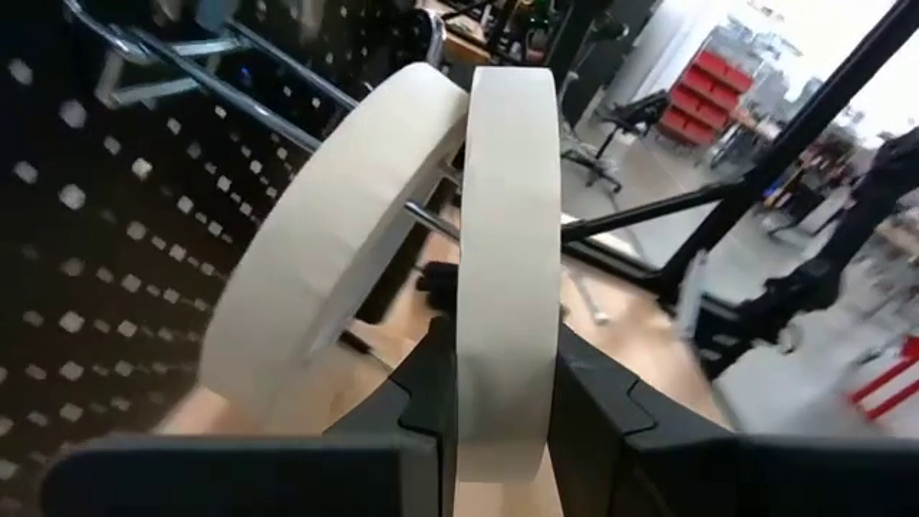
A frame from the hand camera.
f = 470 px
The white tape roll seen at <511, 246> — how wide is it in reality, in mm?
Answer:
about 19 mm
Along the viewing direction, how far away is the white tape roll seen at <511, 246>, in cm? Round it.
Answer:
about 9 cm
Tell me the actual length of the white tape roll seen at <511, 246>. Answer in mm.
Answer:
about 92 mm
